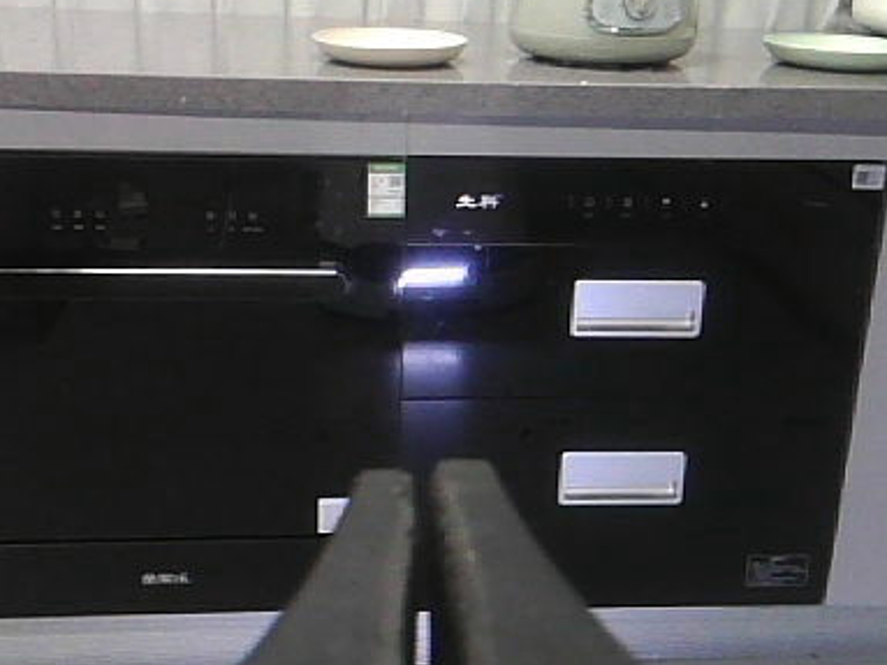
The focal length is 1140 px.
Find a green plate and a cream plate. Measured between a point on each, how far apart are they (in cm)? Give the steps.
Green plate: at (841, 49), depth ≈ 153.6 cm
Cream plate: at (392, 45), depth ≈ 148.9 cm
Gap in the image plane ≈ 59.8 cm
Depth gap = 153.6 - 148.9 = 4.7 cm
Total distance = √(gap in the image plane² + depth gap²) = √(59.8² + 4.7²) = 60.0 cm
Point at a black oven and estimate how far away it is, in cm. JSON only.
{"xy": [144, 374], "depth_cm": 137.0}
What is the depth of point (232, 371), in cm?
138.3
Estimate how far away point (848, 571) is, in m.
1.556
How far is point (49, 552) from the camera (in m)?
1.436
